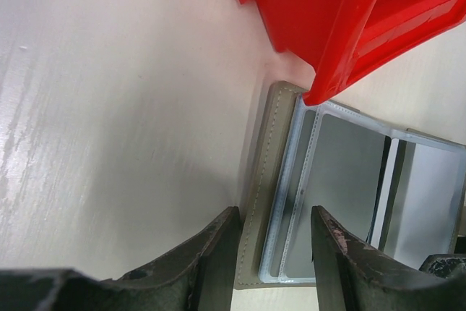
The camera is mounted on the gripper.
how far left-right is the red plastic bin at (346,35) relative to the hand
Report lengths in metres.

Right 0.025 m

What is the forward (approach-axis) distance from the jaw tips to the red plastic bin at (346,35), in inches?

0.8 in

